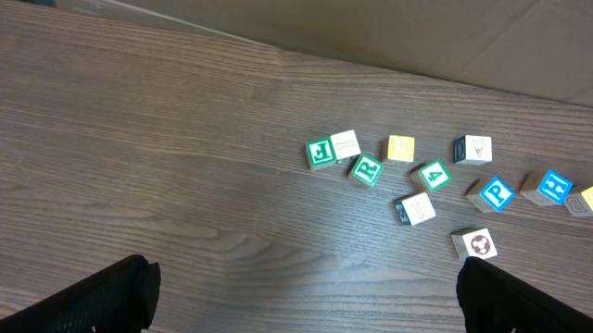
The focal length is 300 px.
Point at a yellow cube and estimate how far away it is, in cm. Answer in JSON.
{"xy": [398, 146], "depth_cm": 35.6}
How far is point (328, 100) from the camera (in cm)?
40.1
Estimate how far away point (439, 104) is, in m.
0.40
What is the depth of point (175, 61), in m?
0.41
